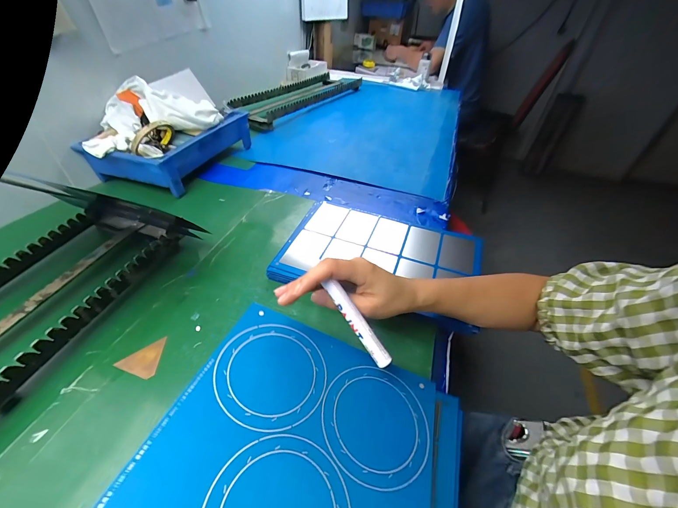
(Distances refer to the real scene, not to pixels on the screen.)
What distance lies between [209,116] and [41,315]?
45.3 centimetres

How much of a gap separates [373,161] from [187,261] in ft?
1.593

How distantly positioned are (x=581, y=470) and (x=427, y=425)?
0.111m

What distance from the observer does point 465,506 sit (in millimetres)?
328

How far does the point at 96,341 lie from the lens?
0.347m

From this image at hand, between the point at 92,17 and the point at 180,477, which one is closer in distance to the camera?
the point at 180,477

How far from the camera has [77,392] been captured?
30.7 cm

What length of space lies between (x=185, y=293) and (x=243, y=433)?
241mm

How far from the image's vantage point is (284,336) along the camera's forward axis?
30.1 cm

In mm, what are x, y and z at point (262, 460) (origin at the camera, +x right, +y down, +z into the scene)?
(-57, 155, 219)

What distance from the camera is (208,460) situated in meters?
0.210

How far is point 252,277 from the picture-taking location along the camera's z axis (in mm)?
439

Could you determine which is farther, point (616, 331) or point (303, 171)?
point (303, 171)

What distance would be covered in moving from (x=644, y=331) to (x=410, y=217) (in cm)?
37.9

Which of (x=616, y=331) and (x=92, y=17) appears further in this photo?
(x=92, y=17)

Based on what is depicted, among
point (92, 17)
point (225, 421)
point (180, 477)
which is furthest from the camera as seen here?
point (92, 17)

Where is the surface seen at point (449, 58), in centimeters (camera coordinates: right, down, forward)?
(63.6, -112.2, 167.3)

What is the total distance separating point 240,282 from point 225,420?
224 mm

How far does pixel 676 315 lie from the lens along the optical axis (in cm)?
21.0

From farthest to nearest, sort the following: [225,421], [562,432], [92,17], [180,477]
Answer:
[92,17]
[562,432]
[225,421]
[180,477]

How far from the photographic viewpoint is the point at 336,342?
313 millimetres

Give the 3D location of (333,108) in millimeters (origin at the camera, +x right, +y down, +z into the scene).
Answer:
(-18, -492, 986)

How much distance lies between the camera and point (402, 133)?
89.1 centimetres
